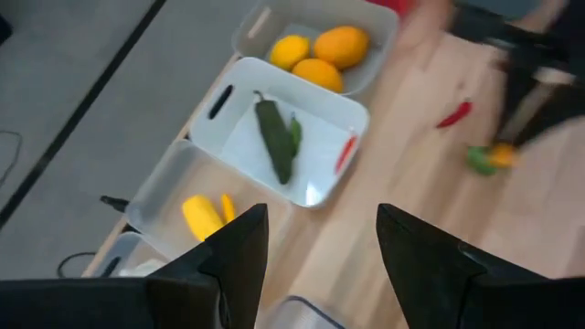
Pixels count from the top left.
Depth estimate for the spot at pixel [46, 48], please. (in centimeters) 183.7 cm.
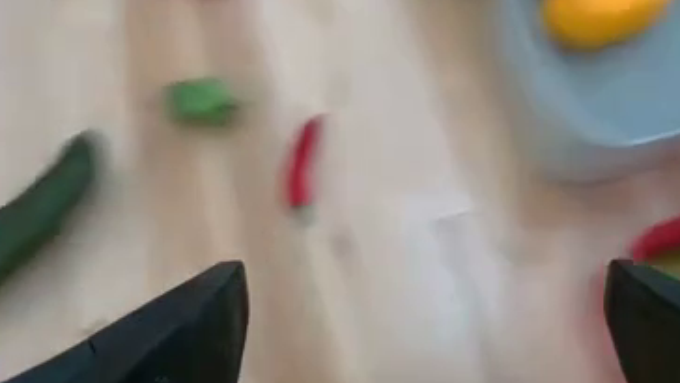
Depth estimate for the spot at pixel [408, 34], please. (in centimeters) 36.6 cm.
